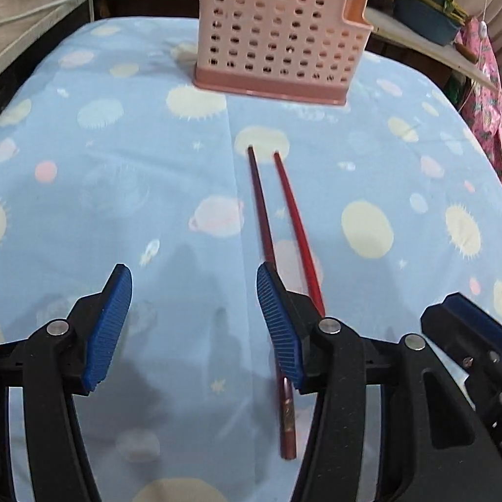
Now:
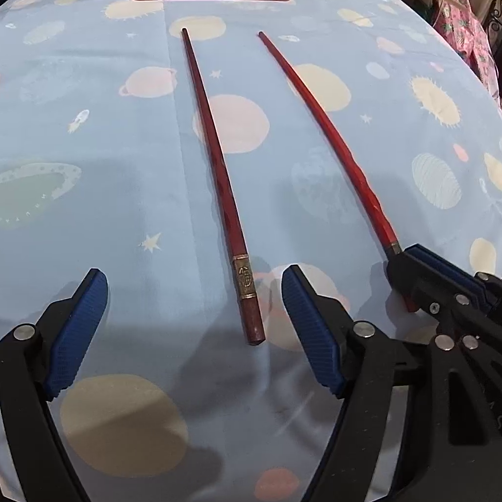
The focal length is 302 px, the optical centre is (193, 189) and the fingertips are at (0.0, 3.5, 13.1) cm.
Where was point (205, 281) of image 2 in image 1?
[258, 416]
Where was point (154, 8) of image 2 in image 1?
[218, 106]
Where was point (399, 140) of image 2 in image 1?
[426, 283]
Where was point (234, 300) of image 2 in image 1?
[277, 430]
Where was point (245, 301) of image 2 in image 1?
[286, 433]
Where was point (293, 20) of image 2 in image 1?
[350, 138]
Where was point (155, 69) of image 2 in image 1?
[224, 200]
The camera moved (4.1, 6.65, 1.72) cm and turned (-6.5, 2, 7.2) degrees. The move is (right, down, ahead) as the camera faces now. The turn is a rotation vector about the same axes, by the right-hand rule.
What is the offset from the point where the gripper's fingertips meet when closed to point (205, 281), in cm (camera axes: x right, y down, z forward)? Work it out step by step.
Match in image 1: (258, 416)
Lens distortion: too large to triangulate
Depth ≈ 12.9 cm
Right of the camera = (x − centre x) × depth ÷ focal length = (205 − 193) × 12.9 ÷ 302 = 0.5 cm
Down from the camera = (y − centre y) × depth ÷ focal length = (281 − 189) × 12.9 ÷ 302 = 3.9 cm
From the fingertips = (right, down, depth) − fingertips = (0.5, 3.9, 12.9) − (0.0, 3.5, 13.1) = (0.5, 0.4, -0.2) cm
If I closed now, would that point be between the fingertips? yes
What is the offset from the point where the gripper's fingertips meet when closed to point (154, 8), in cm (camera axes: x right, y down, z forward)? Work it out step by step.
Match in image 1: (218, 106)
Lens distortion: too large to triangulate
Depth ≈ 26.5 cm
Right of the camera ≈ -3.9 cm
Down from the camera ≈ -18.4 cm
From the fingertips = (right, down, depth) − fingertips = (-3.9, -18.4, 26.5) − (0.0, 3.5, 13.1) = (-3.9, -21.9, 13.4) cm
If I closed now, would that point be between the fingertips? no
